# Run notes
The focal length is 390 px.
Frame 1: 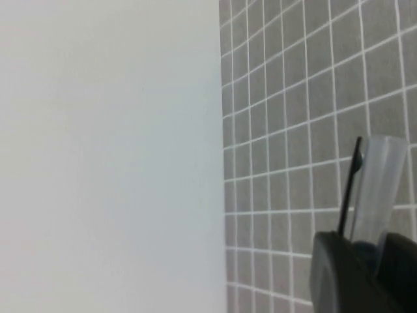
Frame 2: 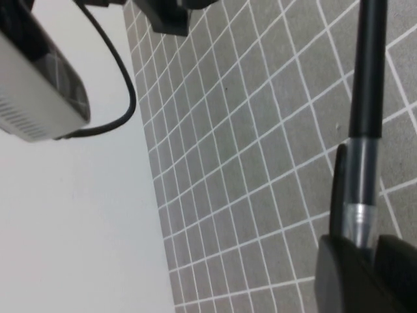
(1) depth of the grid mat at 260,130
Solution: I'd estimate 43.1 cm.
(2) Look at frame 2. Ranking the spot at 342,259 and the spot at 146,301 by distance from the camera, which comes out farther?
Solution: The farther one is the spot at 146,301.
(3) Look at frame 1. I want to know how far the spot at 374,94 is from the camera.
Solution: 30.1 cm.
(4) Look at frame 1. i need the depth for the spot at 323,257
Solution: Looks like 9.7 cm.
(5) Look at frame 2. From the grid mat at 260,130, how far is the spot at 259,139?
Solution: Estimated: 0.9 cm.
